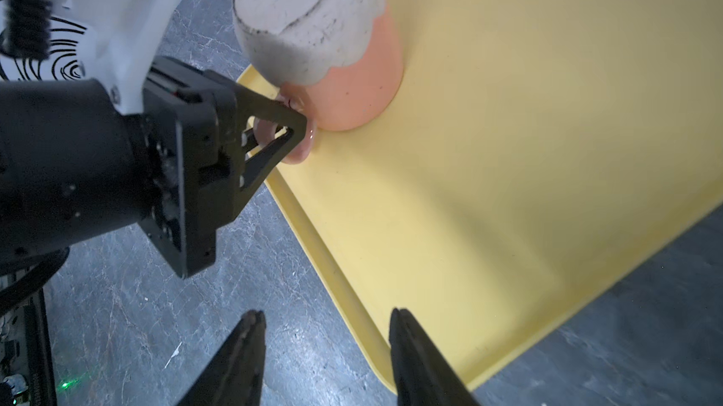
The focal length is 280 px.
Vertical direction from the tool axis to the yellow tray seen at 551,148 in wrist view:
Up
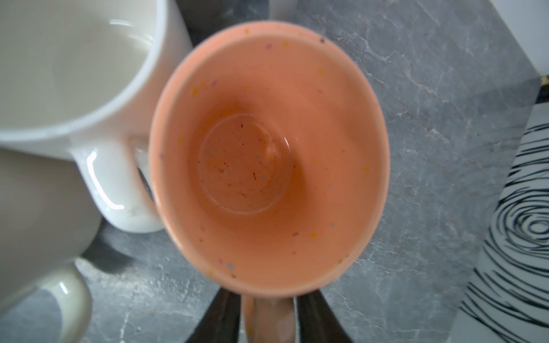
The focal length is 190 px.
Vertical direction from the tool axis to the mug seen at 90,57 in wrist view:
Up
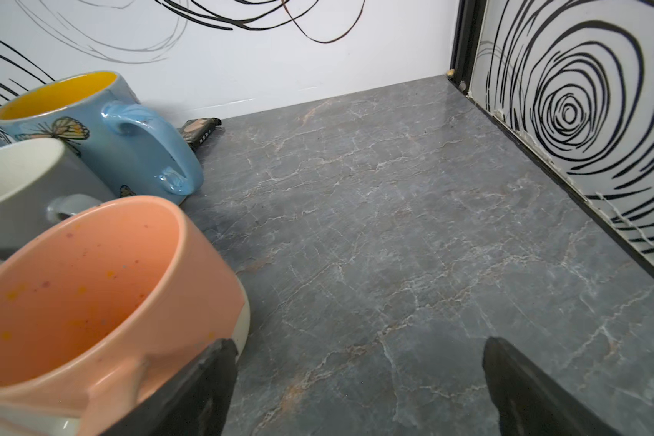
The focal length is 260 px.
Vertical direction from the tool axis to the mug seen at 85,110 in wrist view:
Up
